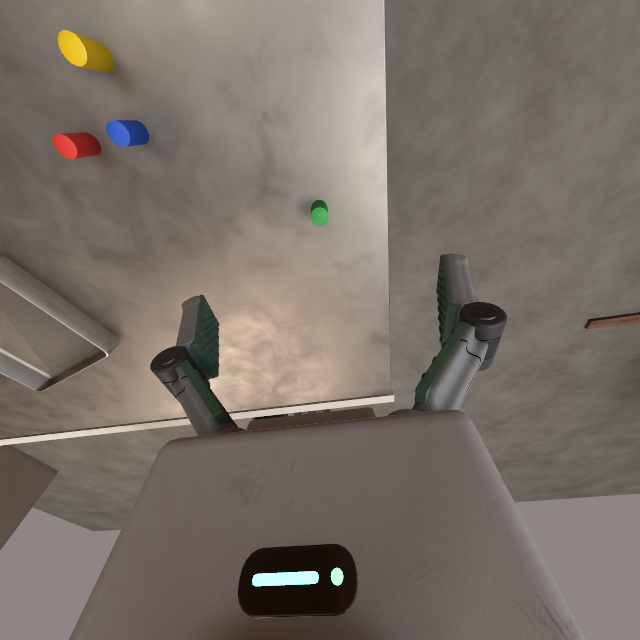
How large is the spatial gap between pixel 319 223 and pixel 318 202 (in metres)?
0.028

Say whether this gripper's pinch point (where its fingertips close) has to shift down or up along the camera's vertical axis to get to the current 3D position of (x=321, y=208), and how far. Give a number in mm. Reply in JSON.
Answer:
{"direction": "up", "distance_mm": 103}

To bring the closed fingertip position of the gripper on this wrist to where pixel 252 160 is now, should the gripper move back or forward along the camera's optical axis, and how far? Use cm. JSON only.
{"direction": "forward", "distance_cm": 12.0}

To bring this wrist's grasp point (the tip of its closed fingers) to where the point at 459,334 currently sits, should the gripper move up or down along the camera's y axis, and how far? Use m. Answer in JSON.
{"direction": "down", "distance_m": 0.022}

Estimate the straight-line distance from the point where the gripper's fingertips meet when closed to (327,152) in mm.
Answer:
199

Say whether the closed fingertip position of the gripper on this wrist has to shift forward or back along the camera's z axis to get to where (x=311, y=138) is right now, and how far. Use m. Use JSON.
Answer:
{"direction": "forward", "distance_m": 0.108}

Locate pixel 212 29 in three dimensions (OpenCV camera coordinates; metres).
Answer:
(-0.092, -0.248, 0.219)

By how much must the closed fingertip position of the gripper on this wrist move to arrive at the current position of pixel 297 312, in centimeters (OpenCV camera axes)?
(-3.5, 0.5, 24.5)

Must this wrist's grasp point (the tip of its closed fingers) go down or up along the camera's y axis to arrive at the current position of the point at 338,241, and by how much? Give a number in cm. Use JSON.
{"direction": "up", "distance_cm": 8.5}

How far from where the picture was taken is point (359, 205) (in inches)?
12.06

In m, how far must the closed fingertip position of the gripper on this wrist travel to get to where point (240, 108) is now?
0.225

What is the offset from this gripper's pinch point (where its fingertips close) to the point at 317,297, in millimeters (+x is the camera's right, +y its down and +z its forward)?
(-4, -17, 228)

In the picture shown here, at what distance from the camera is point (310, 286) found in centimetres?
37.4

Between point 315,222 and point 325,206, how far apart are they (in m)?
0.024

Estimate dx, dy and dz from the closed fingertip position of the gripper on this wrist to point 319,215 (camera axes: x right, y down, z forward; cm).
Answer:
(0.0, -9.6, 12.1)

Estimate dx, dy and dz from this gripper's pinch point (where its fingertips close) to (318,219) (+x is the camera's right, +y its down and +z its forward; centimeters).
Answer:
(-0.2, -9.3, 12.3)

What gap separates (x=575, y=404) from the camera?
1.940 m

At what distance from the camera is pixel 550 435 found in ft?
7.281

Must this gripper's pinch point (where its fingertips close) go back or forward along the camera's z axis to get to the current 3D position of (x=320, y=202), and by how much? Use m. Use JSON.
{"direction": "forward", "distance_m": 0.134}

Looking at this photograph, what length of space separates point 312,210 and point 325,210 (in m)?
0.014
